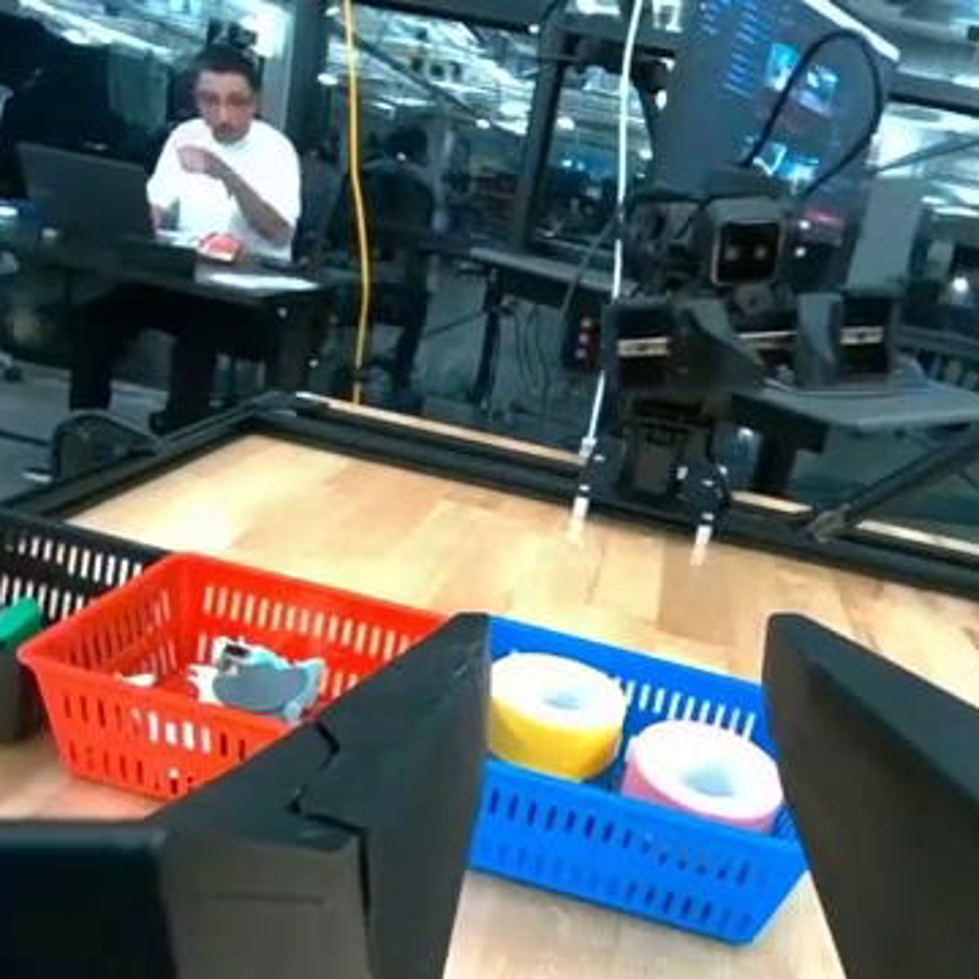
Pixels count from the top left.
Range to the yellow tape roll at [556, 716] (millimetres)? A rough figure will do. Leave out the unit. 359
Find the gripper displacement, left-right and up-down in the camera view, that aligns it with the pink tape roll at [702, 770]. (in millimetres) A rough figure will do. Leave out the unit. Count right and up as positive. (+52, -163)
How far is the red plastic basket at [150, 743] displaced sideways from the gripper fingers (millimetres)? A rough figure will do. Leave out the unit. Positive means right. -157
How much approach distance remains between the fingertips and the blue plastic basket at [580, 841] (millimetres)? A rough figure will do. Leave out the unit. 159
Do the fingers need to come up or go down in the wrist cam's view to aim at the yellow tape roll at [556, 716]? down
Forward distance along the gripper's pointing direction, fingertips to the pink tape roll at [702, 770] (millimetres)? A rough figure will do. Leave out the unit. 192
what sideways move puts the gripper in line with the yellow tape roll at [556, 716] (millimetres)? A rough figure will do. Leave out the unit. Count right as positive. -6
